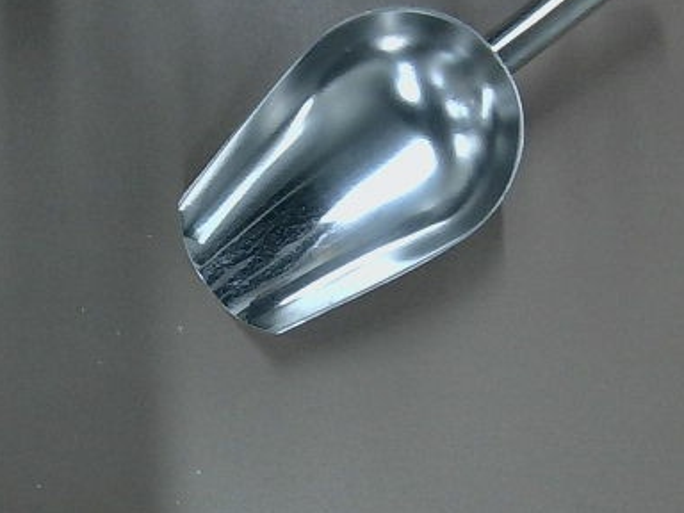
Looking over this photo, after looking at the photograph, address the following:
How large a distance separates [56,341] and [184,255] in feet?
0.221

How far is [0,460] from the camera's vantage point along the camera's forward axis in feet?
1.126

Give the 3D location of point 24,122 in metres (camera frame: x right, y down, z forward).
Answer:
(-0.139, -0.059, 0.356)

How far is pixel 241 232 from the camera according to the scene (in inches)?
13.65

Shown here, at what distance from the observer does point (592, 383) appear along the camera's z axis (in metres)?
0.362

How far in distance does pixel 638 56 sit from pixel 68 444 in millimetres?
299

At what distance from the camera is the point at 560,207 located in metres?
0.367

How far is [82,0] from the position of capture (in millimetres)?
361

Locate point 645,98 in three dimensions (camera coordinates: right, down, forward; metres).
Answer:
(0.130, -0.067, 0.373)

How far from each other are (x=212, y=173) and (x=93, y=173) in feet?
0.180

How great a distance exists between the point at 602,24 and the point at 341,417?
204 millimetres

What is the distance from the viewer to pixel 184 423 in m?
0.350

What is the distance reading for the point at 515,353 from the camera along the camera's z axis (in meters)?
0.361

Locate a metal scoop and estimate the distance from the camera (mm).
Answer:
(353, 171), 344 mm

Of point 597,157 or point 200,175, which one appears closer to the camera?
point 200,175

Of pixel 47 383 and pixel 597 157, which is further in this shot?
pixel 597 157

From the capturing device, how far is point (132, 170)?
357 millimetres
